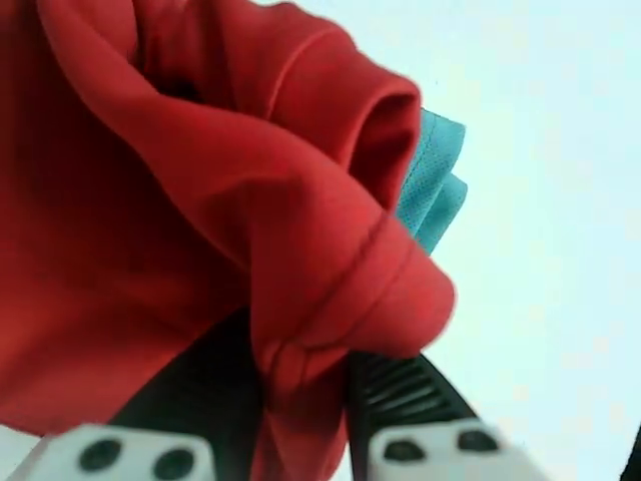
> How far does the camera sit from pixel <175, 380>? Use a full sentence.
The depth at pixel <175, 380> is 94 mm.
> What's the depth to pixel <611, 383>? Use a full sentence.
The depth of pixel <611, 383> is 301 mm.
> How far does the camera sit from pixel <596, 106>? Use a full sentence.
Along the camera's viewing axis, pixel <596, 106> is 266 mm out.
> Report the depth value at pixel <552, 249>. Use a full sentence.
The photo places pixel <552, 249> at a depth of 267 mm.
